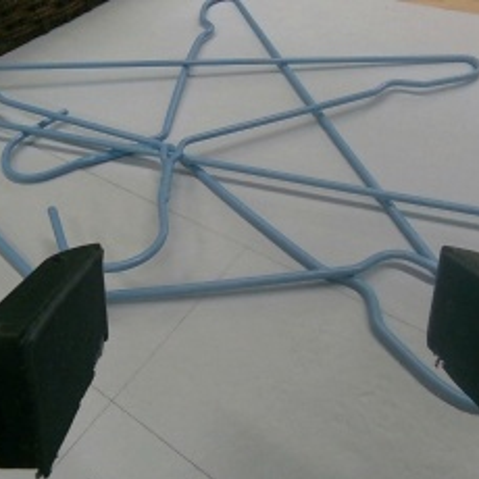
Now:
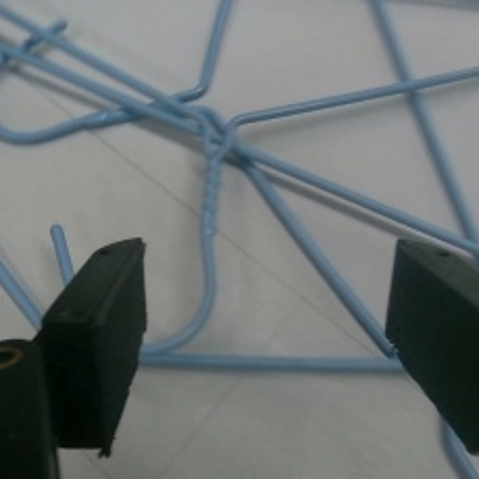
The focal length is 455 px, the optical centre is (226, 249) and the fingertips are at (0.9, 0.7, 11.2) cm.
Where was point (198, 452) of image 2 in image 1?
[164, 358]
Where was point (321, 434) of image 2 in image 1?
[266, 332]
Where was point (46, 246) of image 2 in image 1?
[47, 238]
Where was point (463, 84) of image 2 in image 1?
[357, 105]
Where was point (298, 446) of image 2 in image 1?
[248, 343]
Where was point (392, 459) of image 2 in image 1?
[327, 342]
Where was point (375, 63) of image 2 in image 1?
[289, 101]
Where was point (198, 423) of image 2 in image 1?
[164, 338]
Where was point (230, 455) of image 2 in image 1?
[190, 356]
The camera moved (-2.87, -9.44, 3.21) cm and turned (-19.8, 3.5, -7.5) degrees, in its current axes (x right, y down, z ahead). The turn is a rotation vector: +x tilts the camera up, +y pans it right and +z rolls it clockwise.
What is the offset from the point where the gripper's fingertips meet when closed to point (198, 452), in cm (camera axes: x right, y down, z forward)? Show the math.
Same point in image 1: (164, 358)
Lens distortion: small
Without the rotation = (164, 358) rotated by (19.8, -3.5, 7.5) degrees = (133, 188)
Shift in y = 188 - 452 = -264 px
Pixels from centre = 188 - 249 = -61 px
Depth = (focal length · move down - pixels from centre · move ahead) / shift = (455 · (-9.44) - (-61) · 3.21) / (-264) = (-4295.2 - (-195.81)) / (-264) = -4099.39 / (-264) = 15.5 cm
Right of the camera = (x - centre x) · depth / focal length = (198 - 226) · 15.5 / 455 = -1.0 cm
Down from the camera = (y - centre y) · depth / focal length = (452 - 249) · 15.5 / 455 = 6.9 cm
Offset = (right, down, depth) - fingertips = (-1.0, 6.9, 15.5) - (0.9, 0.7, 11.2) = (-1.9, 6.2, 4.3) cm
If I closed now, would that point be between the fingertips? no
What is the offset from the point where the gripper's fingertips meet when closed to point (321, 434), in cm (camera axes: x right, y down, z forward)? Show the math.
Same point in image 1: (266, 332)
Lens distortion: small
Without the rotation = (266, 332) rotated by (19.8, -3.5, 7.5) degrees = (237, 176)
Shift in y = 176 - 434 = -258 px
Pixels from centre = 176 - 249 = -73 px
Depth = (focal length · move down - pixels from centre · move ahead) / shift = (455 · (-9.44) - (-73) · 3.21) / (-258) = (-4295.2 - (-234.33)) / (-258) = -4060.87 / (-258) = 15.7 cm
Right of the camera = (x - centre x) · depth / focal length = (321 - 226) · 15.7 / 455 = 3.3 cm
Down from the camera = (y - centre y) · depth / focal length = (434 - 249) · 15.7 / 455 = 6.4 cm
Offset = (right, down, depth) - fingertips = (3.3, 6.4, 15.7) - (0.9, 0.7, 11.2) = (2.4, 5.7, 4.5) cm
If I closed now, would that point be between the fingertips? no
